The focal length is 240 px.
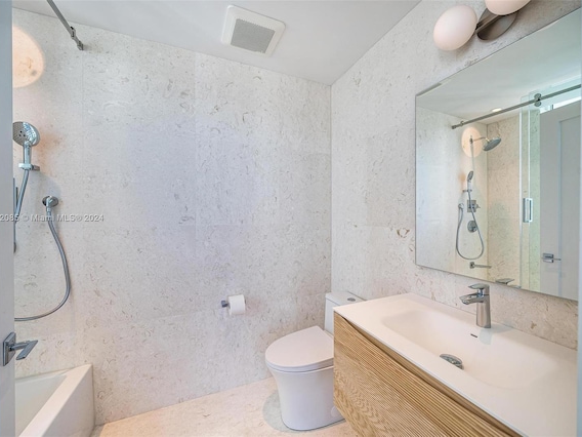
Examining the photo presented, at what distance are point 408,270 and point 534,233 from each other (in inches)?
23.5

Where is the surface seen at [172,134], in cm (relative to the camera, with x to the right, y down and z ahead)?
(-79, -56, 167)

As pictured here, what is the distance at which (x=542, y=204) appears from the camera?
0.84 meters

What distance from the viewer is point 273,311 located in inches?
76.3

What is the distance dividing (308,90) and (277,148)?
1.91 feet

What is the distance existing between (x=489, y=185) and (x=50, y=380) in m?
2.46

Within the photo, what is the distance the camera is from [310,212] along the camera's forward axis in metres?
2.05

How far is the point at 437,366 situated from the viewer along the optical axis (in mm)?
684

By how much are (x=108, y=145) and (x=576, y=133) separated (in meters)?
2.20

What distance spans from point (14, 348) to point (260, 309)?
1.38 meters

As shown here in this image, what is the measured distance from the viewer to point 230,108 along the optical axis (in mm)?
1804

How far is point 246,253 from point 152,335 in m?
0.80

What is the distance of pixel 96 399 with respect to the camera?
1550 millimetres

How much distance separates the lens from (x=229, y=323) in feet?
5.96

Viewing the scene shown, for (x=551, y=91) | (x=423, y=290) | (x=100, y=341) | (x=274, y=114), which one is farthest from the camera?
(x=274, y=114)

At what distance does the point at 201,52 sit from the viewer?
67.9 inches

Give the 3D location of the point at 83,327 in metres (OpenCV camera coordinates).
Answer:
(-1.24, 0.66, 1.52)

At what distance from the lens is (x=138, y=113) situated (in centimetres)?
160

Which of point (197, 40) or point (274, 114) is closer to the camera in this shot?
point (197, 40)

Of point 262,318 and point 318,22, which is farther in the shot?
point 262,318

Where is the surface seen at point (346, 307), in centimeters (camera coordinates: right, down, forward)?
(27, 42, 115)

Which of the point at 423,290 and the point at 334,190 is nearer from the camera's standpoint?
the point at 423,290

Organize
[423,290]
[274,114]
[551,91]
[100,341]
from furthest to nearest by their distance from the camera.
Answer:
[274,114] → [100,341] → [423,290] → [551,91]
